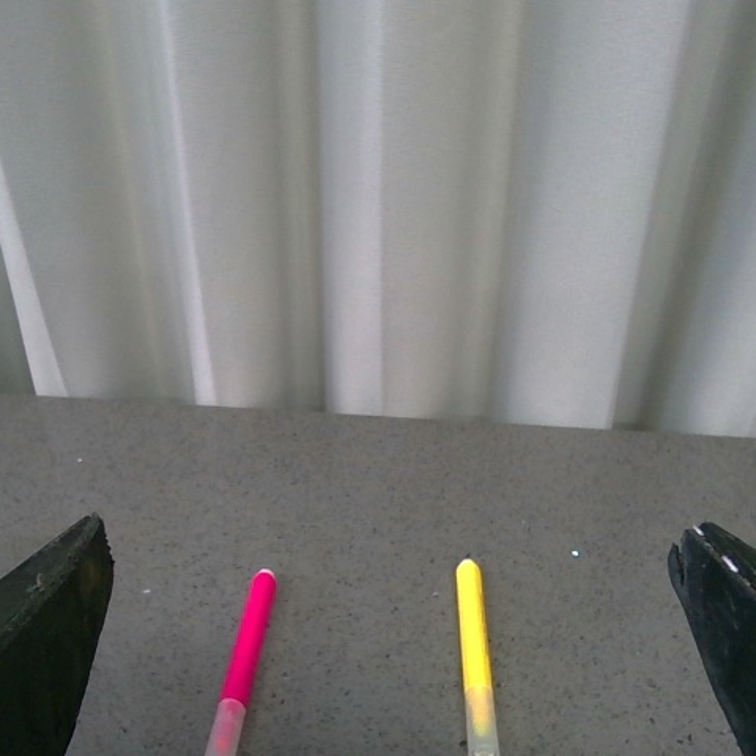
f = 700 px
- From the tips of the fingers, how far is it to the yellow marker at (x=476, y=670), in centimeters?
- Estimated at 36.1 centimeters.
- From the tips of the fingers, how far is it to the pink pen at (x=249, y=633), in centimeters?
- Estimated at 36.7 centimeters.
